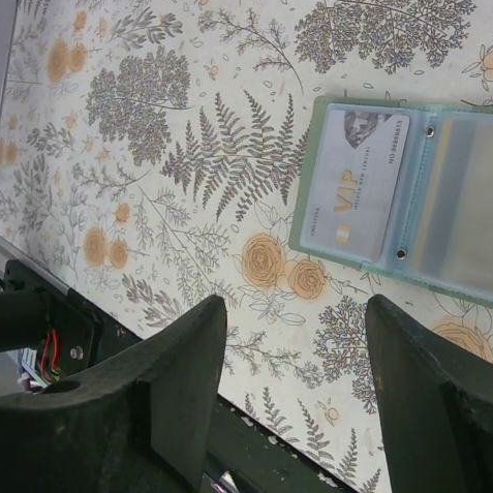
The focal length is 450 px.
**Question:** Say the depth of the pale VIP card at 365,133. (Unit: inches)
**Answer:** About 10.6 in.

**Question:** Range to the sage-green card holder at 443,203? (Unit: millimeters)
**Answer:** Roughly 244 mm.

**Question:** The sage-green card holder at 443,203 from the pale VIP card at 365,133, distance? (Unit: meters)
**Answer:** They're about 0.065 m apart.

